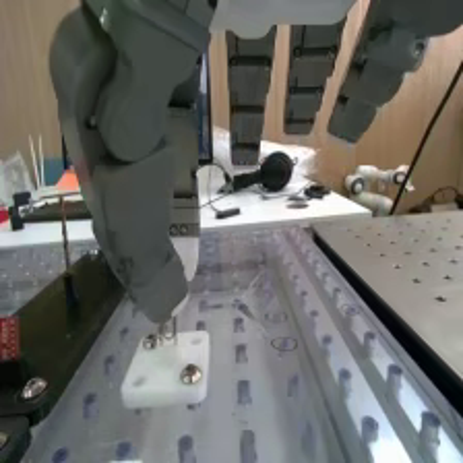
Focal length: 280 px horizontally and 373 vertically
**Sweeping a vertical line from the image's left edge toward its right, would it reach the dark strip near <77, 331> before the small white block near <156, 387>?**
yes

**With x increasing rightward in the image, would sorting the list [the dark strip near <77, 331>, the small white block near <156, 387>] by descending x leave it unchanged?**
no

